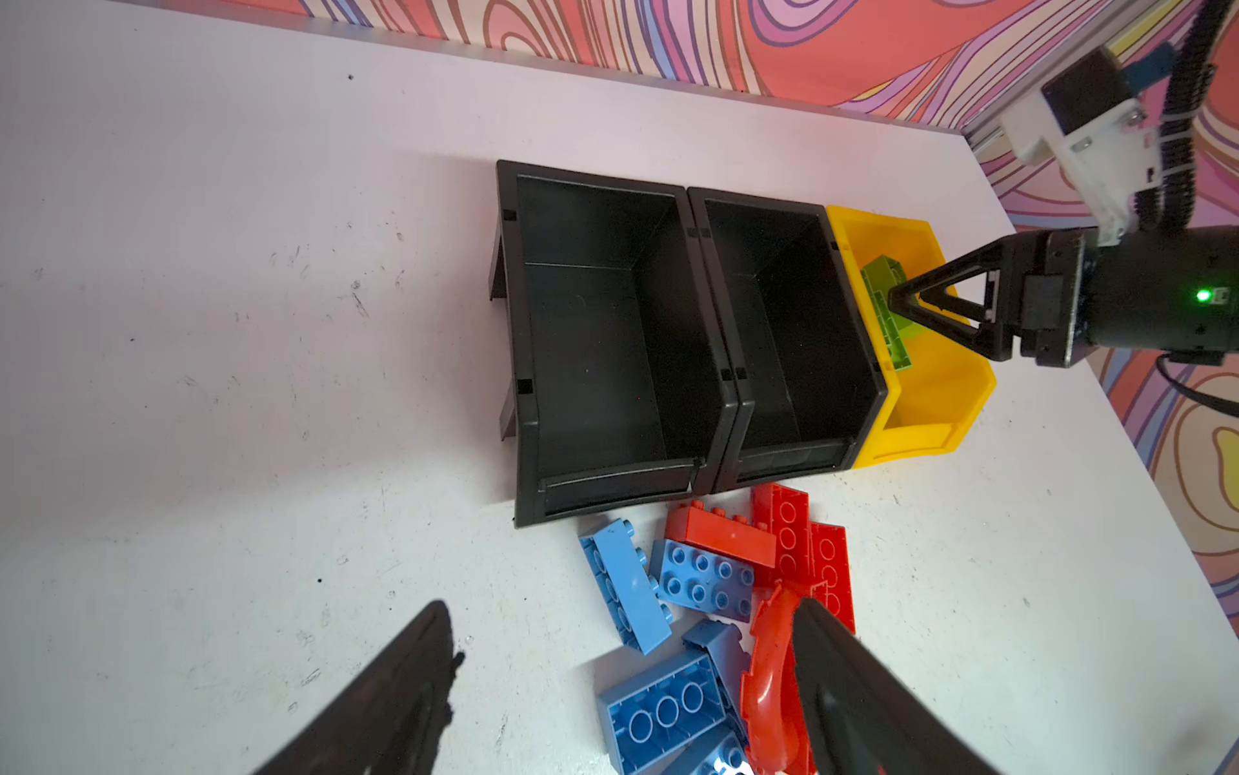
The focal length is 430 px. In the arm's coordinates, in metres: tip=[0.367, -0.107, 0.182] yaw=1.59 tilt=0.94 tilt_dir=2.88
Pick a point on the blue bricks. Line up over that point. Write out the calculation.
Blue bricks: pixel (659, 712)
Where the gripper would land: (511, 603)
Offset right in the picture ~ 0.084 m
Offset up in the picture ~ -0.051 m
Picture right, in the arm's axes = (cos(yaw), sin(yaw)) = (cos(1.59), sin(1.59)) = (-0.019, 1.000)
Picture up, in the arm's axes = (-sin(yaw), cos(yaw)) = (-1.000, -0.019)
Move = offset right * picture right + offset up * picture up = 0.084 * (-0.019, 1.000) + (-0.051) * (-1.000, -0.019) = (0.049, 0.085) m
Goal = tip + move = (0.367, -0.107) + (0.049, 0.085) = (0.416, -0.022) m
Distance to move = sqrt(0.049**2 + 0.085**2) = 0.098 m
Lined up already (within 0.02 m)? 0.098 >= 0.02, so no
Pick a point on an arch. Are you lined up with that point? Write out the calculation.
Arch: pixel (769, 676)
Where the gripper would land: (511, 603)
Offset right in the picture ~ 0.132 m
Offset up in the picture ~ -0.033 m
Picture right, in the arm's axes = (cos(yaw), sin(yaw)) = (cos(1.59), sin(1.59)) = (-0.019, 1.000)
Picture up, in the arm's axes = (-sin(yaw), cos(yaw)) = (-1.000, -0.019)
Move = offset right * picture right + offset up * picture up = 0.132 * (-0.019, 1.000) + (-0.033) * (-1.000, -0.019) = (0.030, 0.133) m
Goal = tip + move = (0.367, -0.107) + (0.030, 0.133) = (0.397, 0.026) m
Distance to move = sqrt(0.030**2 + 0.133**2) = 0.136 m
Lined up (within 0.02 m)? 0.136 >= 0.02, so no
